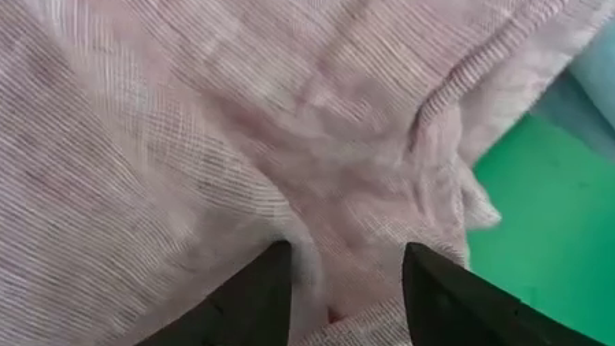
Determine whether point (x=500, y=77) is positioned farther from the camera than point (x=18, y=17).
yes
Point (x=612, y=149) and point (x=37, y=7): which of them is farther from the lens? Reply in plain English.
Probably point (x=612, y=149).
Depth to point (x=270, y=170), please. Measure in cm. Reply in plain English.
Looks like 11.1 cm.
